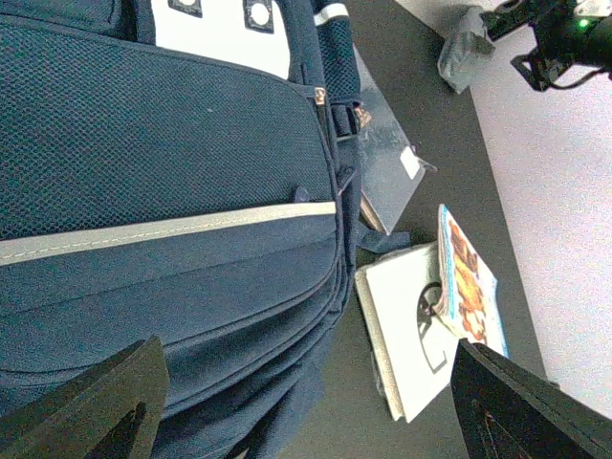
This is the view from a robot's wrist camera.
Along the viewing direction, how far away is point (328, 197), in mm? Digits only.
288
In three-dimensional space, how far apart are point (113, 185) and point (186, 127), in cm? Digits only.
5.8
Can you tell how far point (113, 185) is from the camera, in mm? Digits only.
171
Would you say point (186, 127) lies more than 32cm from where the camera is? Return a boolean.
false
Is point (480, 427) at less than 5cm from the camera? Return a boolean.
false
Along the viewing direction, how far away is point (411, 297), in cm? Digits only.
40.1
